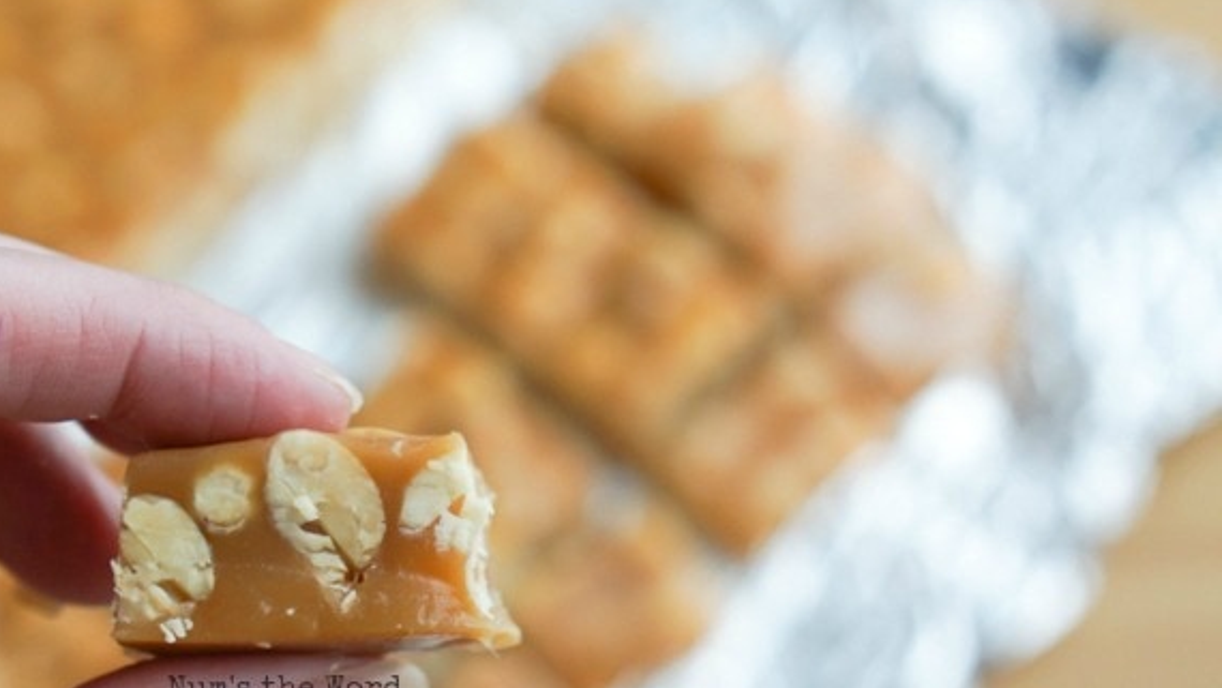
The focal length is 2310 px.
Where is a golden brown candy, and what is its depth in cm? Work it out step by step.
Location: (307, 545)
Edge pixels: (123, 549), (483, 541)
Span in pixels = √((483 − 123)² + (549 − 541)²) = 360 px
Actual span ≈ 3.0 cm
Distance from the camera = focal length × actual span ÷ span in pixels = 2310 × 3.0 ÷ 360 = 19.2 cm
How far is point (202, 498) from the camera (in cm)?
19.3
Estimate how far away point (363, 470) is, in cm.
19.1
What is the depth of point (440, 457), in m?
0.190
